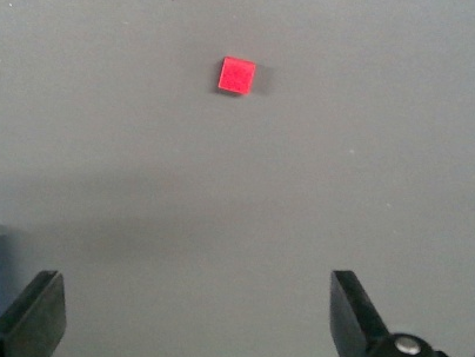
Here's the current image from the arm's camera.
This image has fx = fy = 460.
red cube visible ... 1
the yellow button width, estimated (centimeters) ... no yellow button in this image
